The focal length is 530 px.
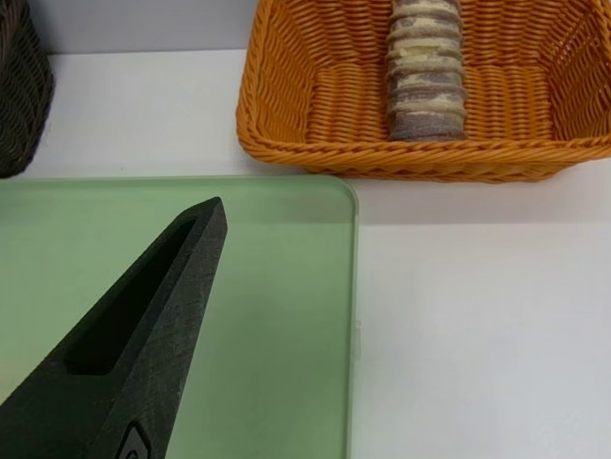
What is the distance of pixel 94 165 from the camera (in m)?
0.527

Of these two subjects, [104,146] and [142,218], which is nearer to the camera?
[142,218]

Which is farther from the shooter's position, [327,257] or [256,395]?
[327,257]

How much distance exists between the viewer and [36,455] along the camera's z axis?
6.6 cm

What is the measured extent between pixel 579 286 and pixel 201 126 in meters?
0.374

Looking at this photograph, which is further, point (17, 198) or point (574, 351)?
point (17, 198)

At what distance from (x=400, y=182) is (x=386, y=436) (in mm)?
214

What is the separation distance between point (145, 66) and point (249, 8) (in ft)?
0.437

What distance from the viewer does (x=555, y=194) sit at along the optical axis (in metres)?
0.432

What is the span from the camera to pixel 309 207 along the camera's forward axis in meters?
0.464

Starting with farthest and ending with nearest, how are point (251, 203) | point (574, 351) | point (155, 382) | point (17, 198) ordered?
point (17, 198), point (251, 203), point (574, 351), point (155, 382)

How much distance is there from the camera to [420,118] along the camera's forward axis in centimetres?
42.4

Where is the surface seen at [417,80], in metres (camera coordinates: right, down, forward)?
(0.093, -0.123, 0.428)

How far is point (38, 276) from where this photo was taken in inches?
18.76

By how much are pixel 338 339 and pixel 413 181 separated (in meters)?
0.156

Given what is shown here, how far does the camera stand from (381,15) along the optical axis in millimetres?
483

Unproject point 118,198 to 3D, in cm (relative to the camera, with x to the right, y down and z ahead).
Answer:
(-16.6, -2.7, 50.2)

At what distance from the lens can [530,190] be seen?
1.437ft

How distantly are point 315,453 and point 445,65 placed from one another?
316 mm

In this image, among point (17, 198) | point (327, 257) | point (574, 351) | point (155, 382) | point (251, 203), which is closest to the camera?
point (155, 382)

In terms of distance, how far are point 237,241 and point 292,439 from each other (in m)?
0.169

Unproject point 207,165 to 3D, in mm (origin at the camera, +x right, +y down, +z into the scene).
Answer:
(-88, -59, 505)

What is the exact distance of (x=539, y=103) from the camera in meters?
0.460
